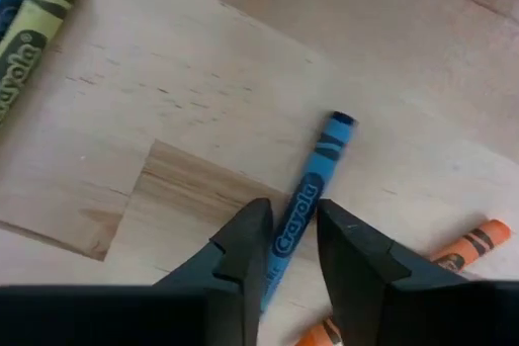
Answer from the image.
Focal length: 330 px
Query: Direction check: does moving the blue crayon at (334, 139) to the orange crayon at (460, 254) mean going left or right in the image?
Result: Right.
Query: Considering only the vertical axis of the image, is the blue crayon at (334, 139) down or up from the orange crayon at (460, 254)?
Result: Up.
